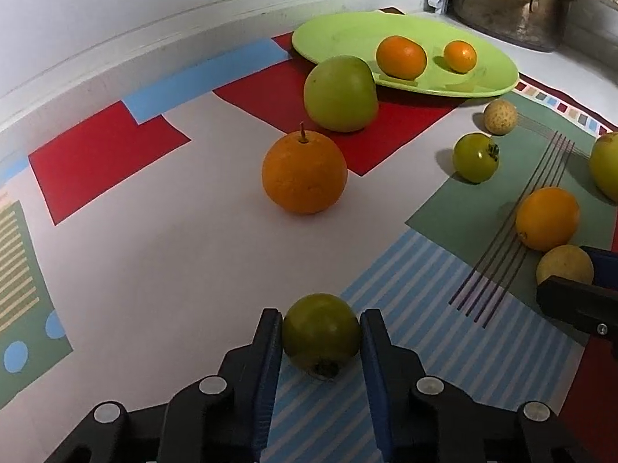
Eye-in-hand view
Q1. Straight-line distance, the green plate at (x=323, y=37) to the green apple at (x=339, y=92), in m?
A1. 0.163 m.

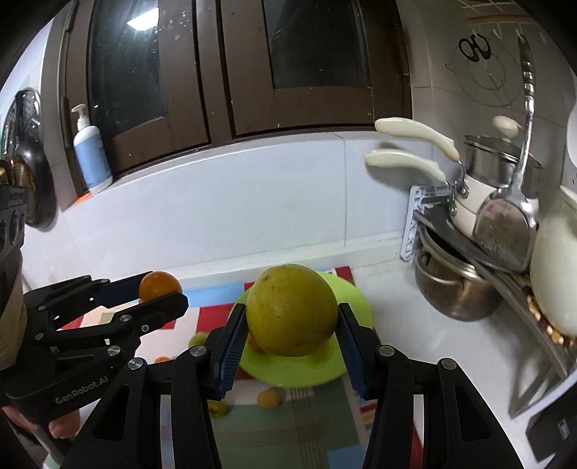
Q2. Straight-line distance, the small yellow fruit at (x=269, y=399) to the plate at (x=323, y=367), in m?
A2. 0.082 m.

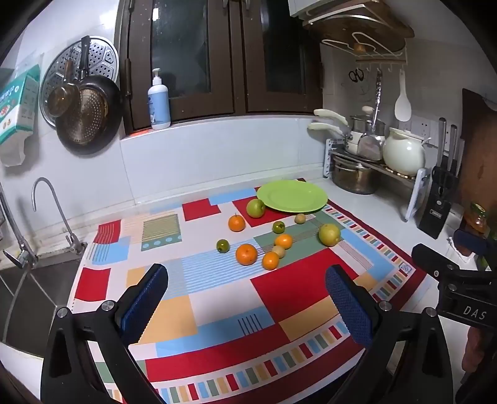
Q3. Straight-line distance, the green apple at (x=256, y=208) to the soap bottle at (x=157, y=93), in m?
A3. 0.420 m.

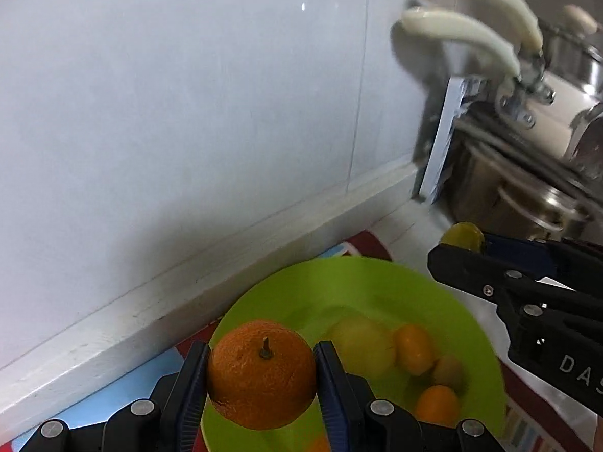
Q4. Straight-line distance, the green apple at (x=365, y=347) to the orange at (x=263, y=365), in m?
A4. 0.099 m.

